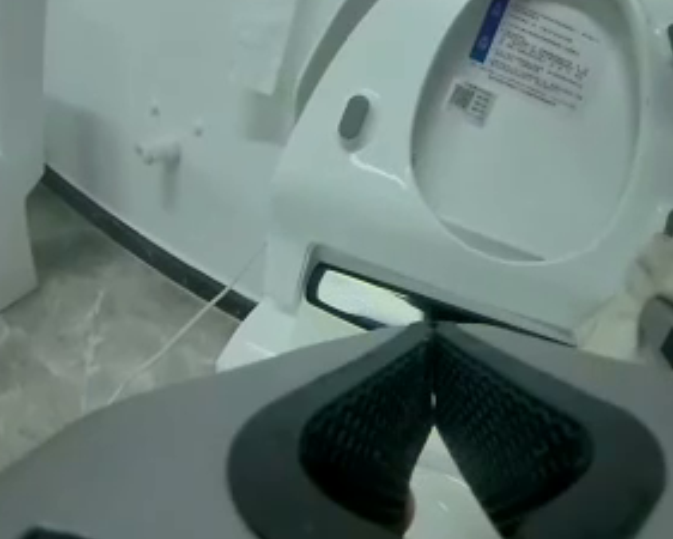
Input: How far off is the spot at pixel (209, 5) from whoever took this picture? Roughly is fine.
Output: approx. 587 millimetres
Input: How far off is the spot at pixel (166, 336) from whoever took this picture? Roughly is fine.
Output: approx. 893 millimetres
Input: How far off is the spot at pixel (561, 108) from whoever took this picture? Roughly is fine.
Output: approx. 291 millimetres
Input: How far off is the spot at pixel (540, 161) from whoever took this picture? Roughly is fine.
Output: approx. 317 millimetres
Input: How far off is the spot at pixel (456, 355) from whoever took this picture? Roughly is fine.
Output: approx. 101 millimetres
Input: How far off is the spot at pixel (635, 271) from whoever took this picture? Roughly is fine.
Output: approx. 243 millimetres
Input: Please tell me the depth of the spot at pixel (645, 336) as seen from the camera. Roughly is fine.
Output: approx. 218 millimetres
Input: Based on this photo, what's the distance between the spot at pixel (456, 355) and the spot at pixel (209, 5)? Roughly is fine.
Output: approx. 772 millimetres
